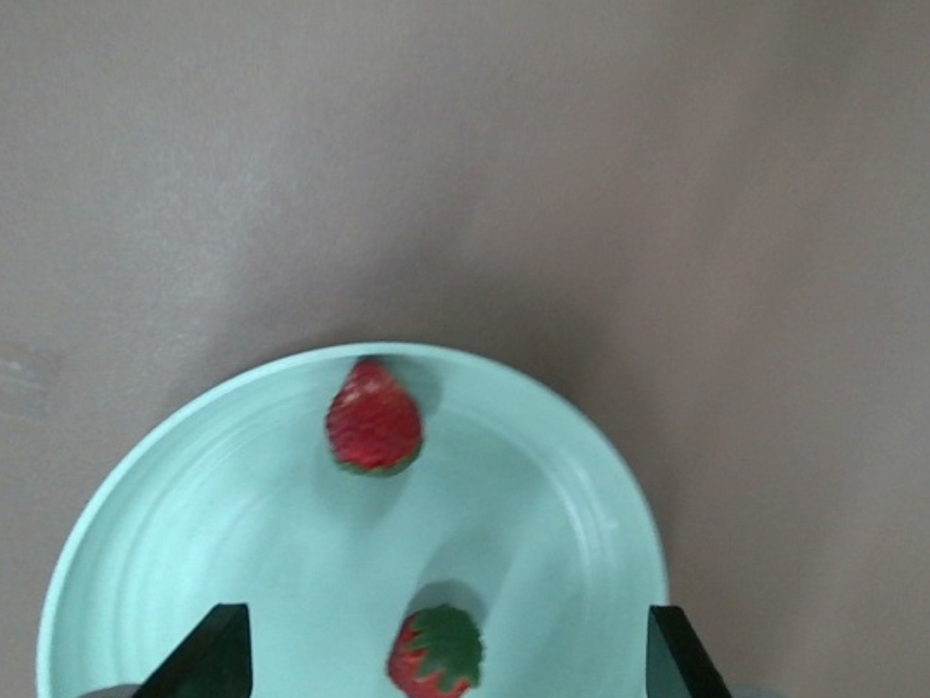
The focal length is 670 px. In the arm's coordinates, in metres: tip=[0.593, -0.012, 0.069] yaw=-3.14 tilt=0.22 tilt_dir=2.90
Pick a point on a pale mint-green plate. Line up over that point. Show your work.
Pale mint-green plate: pixel (516, 518)
Where the gripper would land: (419, 516)
Error right in the image: about 0.035 m
Error up in the image: about -0.004 m
Image right, in the arm's axes = (cos(yaw), sin(yaw)) = (cos(-3.14), sin(-3.14)) = (-1.000, -0.002)
Image up, in the arm's axes = (-sin(yaw), cos(yaw)) = (0.002, -1.000)
Move = error right * image right + error up * image up = 0.035 * (-1.000, -0.002) + (-0.004) * (0.002, -1.000) = (-0.035, 0.004) m
Target = tip + move = (0.593, -0.012) + (-0.035, 0.004) = (0.558, -0.008) m
Distance to move = sqrt((-0.035)^2 + 0.004^2) = 0.035 m
Lined up before moving (within 0.02 m)? 0.035 >= 0.02, so no
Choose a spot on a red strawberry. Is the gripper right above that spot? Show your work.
Red strawberry: pixel (374, 426)
Where the gripper would land: (419, 516)
Error right in the image: about -0.015 m
Error up in the image: about 0.039 m
Image right, in the arm's axes = (cos(yaw), sin(yaw)) = (cos(-3.14), sin(-3.14)) = (-1.000, -0.002)
Image up, in the arm's axes = (-sin(yaw), cos(yaw)) = (0.002, -1.000)
Move = error right * image right + error up * image up = -0.015 * (-1.000, -0.002) + 0.039 * (0.002, -1.000) = (0.015, -0.039) m
Target = tip + move = (0.593, -0.012) + (0.015, -0.039) = (0.608, -0.051) m
Distance to move = sqrt(0.015^2 + (-0.039)^2) = 0.042 m
Lined up (within 0.02 m)? 0.042 >= 0.02, so no
